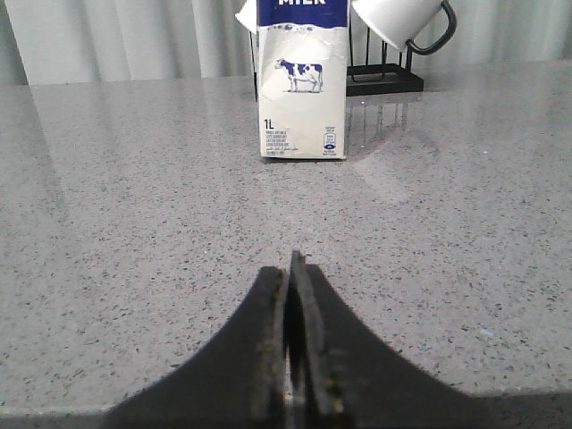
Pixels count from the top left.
The camera sees the surface at [378, 86] at a depth of 23 inches.
From the camera's viewpoint, the closer of the surface at [53, 307] and the surface at [110, 27] is the surface at [53, 307].
The nearer to the camera, of the surface at [312, 410] and the surface at [88, 208], is the surface at [312, 410].
The camera sees the surface at [387, 279] at a depth of 9 inches.
